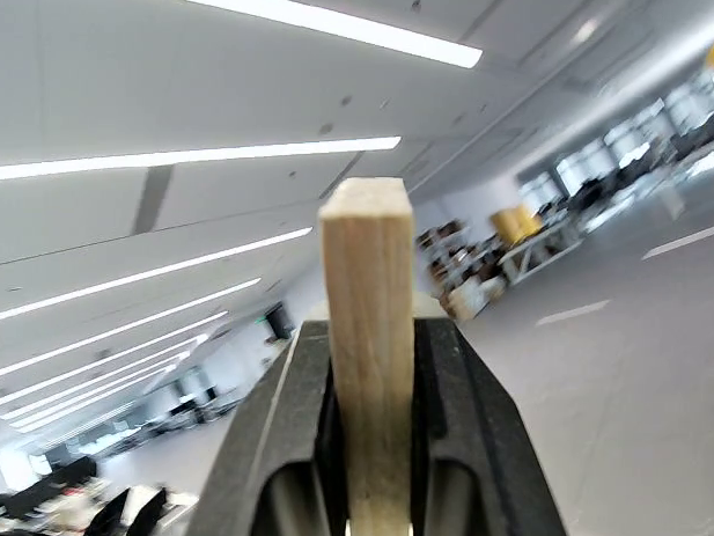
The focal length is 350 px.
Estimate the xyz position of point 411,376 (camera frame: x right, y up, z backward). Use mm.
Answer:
(10, -20, -64)

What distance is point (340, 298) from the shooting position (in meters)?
0.060

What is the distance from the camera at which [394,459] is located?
66 millimetres

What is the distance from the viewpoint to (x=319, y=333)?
0.074 meters

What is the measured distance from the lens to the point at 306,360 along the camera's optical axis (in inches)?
2.76

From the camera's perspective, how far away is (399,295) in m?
0.060

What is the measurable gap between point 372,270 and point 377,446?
1.36 inches

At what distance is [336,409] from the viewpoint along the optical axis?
64 millimetres

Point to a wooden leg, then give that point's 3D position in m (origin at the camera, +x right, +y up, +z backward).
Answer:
[366, 251], at (0.002, 0.003, -0.058)

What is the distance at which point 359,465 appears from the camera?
68 millimetres

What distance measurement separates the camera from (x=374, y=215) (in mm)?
57

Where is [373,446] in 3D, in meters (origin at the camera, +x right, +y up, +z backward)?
(0.003, -0.034, -0.066)

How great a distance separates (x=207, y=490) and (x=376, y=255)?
0.047 meters
